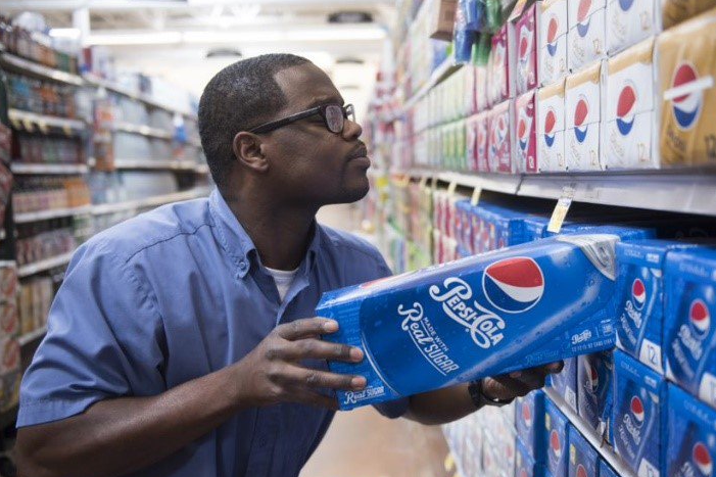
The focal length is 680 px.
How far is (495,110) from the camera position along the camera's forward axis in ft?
6.92

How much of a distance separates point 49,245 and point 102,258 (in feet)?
16.1

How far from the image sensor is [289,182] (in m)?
1.59

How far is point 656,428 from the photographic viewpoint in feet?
3.49

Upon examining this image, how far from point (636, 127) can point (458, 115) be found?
5.78ft

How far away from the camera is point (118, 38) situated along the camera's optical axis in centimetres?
1195

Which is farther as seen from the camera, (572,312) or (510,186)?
(510,186)

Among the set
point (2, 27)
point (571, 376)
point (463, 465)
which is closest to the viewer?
point (571, 376)

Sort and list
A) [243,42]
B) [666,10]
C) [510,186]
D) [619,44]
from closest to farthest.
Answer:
[666,10]
[619,44]
[510,186]
[243,42]

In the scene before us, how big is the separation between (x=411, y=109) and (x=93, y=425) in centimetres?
374

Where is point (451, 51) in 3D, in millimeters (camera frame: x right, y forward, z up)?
(404, 2894, 803)

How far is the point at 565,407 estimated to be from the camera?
1.61 meters

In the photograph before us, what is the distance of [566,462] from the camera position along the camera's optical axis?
1553mm

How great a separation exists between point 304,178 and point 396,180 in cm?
456

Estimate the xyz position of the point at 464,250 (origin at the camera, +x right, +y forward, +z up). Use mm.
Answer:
(400, 2544, -46)

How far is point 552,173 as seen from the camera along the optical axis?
1661mm

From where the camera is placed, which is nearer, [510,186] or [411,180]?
[510,186]

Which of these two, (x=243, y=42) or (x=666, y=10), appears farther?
(x=243, y=42)

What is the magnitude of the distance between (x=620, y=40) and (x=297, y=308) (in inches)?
35.6

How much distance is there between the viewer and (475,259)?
1.16 metres

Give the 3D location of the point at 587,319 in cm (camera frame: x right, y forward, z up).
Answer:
(39, 116, -14)

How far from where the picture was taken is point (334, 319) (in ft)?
3.76

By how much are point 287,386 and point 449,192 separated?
207 centimetres
